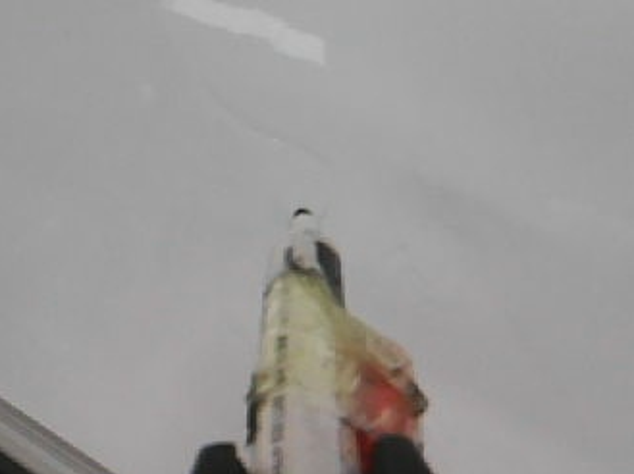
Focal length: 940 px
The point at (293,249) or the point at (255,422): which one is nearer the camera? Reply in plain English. The point at (255,422), I think.
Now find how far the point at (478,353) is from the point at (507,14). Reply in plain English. Approximately 10.6 centimetres.
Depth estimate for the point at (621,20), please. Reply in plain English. 27.6 centimetres.
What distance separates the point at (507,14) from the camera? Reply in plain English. Roughly 29.2 centimetres.
